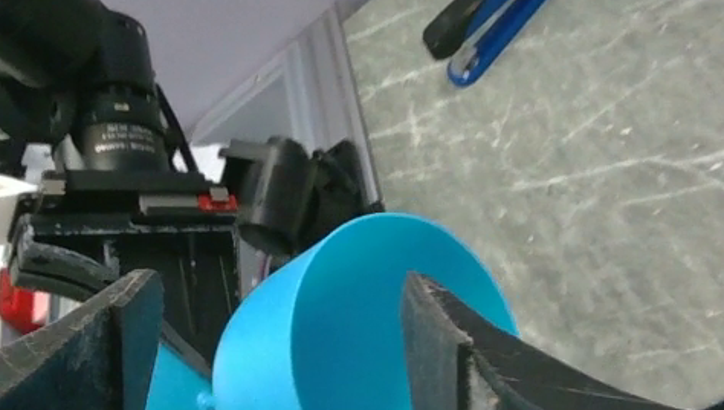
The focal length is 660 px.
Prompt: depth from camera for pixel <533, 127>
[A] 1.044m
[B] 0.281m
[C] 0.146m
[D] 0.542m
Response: [D] 0.542m

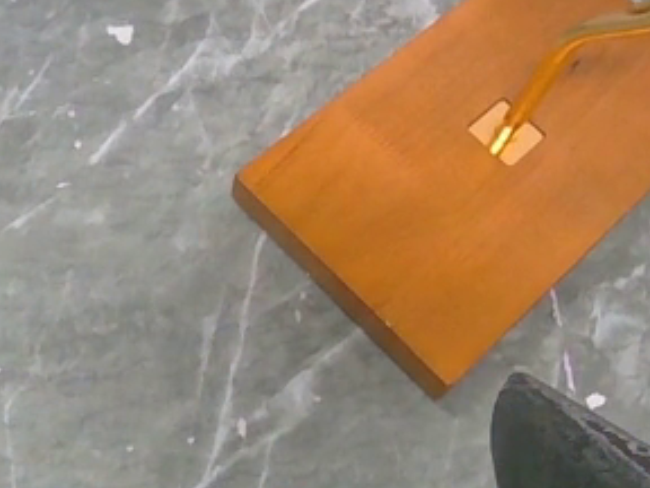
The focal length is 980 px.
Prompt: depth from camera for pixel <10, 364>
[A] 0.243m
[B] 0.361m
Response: [B] 0.361m

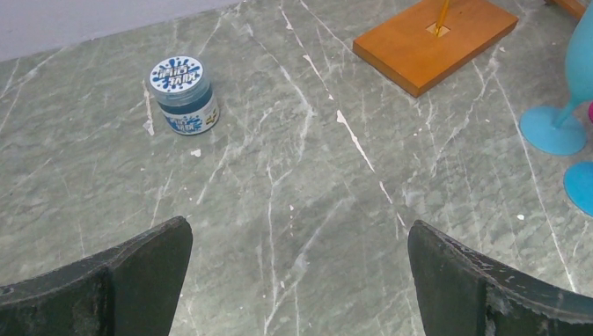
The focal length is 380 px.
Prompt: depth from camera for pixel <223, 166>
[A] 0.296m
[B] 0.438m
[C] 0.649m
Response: [B] 0.438m

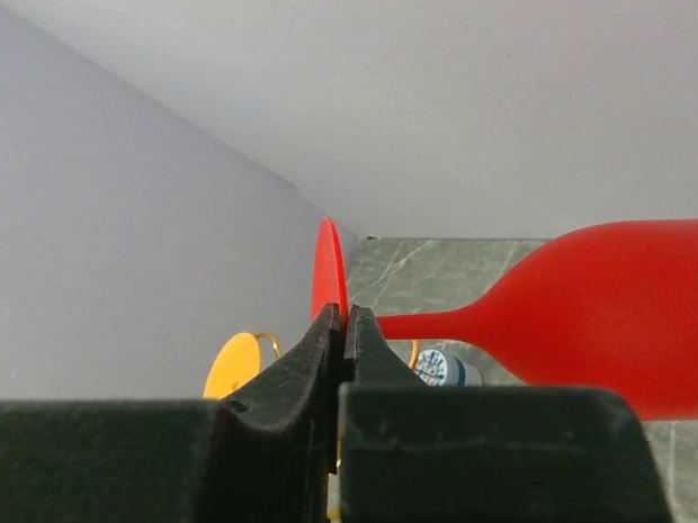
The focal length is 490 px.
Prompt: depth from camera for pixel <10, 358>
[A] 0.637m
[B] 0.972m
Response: [A] 0.637m

